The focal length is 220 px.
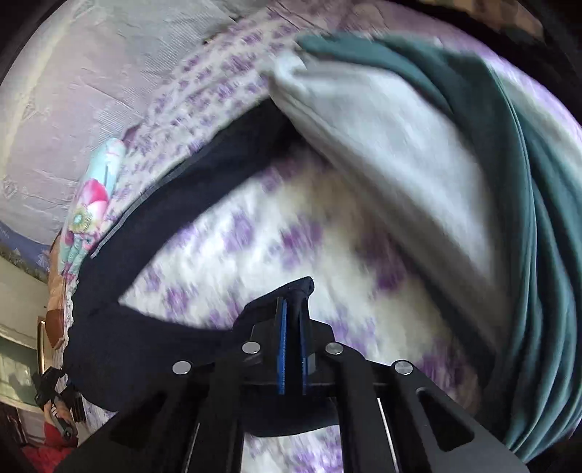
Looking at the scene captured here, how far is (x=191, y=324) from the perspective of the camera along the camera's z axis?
0.196m

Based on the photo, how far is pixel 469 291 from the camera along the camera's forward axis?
8.3cm

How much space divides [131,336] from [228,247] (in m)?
0.198

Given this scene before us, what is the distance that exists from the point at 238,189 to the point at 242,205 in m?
0.025

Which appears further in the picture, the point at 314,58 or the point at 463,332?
the point at 314,58

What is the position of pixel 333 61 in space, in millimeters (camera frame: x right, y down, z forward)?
(40, -179, 159)

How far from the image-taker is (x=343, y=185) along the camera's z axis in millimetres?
174

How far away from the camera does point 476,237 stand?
8.0 cm

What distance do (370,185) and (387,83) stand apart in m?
0.085

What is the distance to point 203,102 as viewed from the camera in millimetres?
411

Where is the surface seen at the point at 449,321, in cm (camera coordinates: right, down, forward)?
(9.6, 4.6, 10.6)

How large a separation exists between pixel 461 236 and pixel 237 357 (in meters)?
0.110

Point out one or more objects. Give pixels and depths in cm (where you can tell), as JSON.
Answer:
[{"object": "bedspread", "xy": [291, 237], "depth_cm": 18.0}, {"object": "grey garment", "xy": [382, 146], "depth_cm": 11.1}, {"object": "dark green garment", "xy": [527, 218]}]

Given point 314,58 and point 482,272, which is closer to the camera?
point 482,272

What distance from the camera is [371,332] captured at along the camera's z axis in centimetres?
12.7

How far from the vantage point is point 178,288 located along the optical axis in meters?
0.223

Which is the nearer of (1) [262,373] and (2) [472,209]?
(1) [262,373]

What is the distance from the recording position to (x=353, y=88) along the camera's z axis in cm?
12.5
